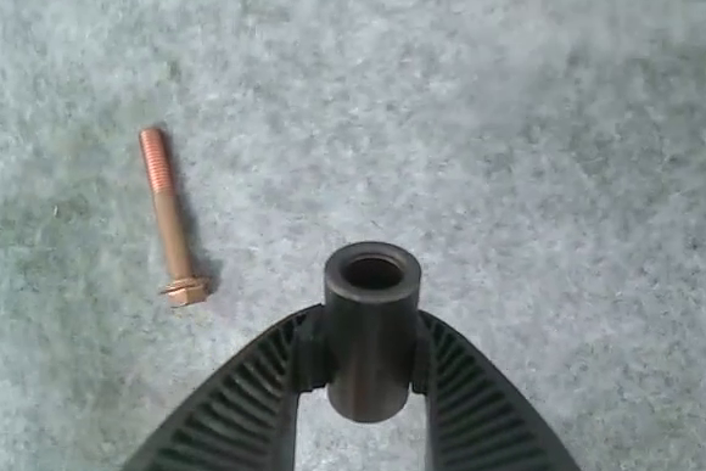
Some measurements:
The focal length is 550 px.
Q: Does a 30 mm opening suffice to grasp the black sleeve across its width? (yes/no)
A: yes
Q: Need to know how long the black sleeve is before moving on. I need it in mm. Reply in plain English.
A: The longest side of the black sleeve is approximately 43 mm.
